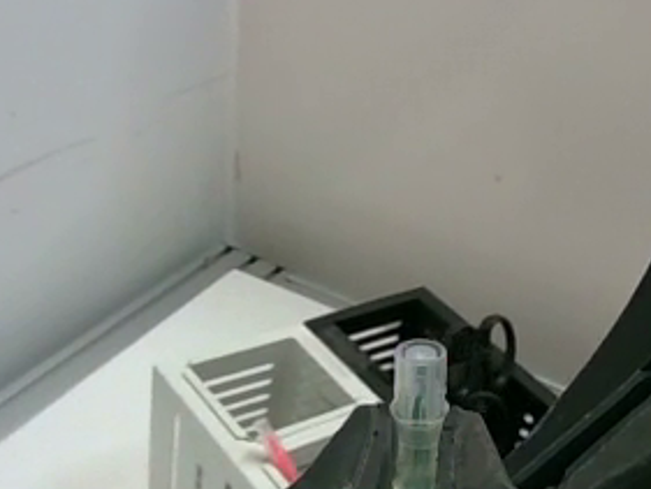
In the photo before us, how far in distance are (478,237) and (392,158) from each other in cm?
10.9

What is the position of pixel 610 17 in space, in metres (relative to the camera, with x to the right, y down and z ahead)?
(0.225, -0.179, 0.709)

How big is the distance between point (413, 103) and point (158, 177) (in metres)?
0.239

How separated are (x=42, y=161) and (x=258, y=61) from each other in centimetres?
24.8

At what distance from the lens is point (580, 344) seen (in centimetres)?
84.2

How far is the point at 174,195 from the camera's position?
882 millimetres

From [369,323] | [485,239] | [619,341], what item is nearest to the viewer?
[619,341]

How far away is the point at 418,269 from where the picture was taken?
894mm

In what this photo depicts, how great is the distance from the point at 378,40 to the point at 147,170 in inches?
9.19

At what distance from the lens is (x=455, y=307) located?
0.888 meters

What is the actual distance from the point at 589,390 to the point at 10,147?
0.586m

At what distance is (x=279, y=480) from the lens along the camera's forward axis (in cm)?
47.7

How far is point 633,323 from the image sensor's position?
183 millimetres

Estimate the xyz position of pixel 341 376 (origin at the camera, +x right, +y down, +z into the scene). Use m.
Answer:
(0.011, 0.082, 0.563)

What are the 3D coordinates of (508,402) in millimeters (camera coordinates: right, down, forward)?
(119, 102, 576)

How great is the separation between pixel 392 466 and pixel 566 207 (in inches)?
27.19

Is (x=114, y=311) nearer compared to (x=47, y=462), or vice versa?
(x=47, y=462)

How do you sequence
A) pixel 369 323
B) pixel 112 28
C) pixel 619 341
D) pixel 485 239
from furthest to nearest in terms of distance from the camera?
1. pixel 485 239
2. pixel 112 28
3. pixel 369 323
4. pixel 619 341

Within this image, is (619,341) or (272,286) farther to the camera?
(272,286)

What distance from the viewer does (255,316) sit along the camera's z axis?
827 millimetres

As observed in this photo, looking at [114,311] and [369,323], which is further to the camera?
[114,311]

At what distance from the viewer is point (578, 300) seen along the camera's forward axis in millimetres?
822

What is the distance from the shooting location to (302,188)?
921mm
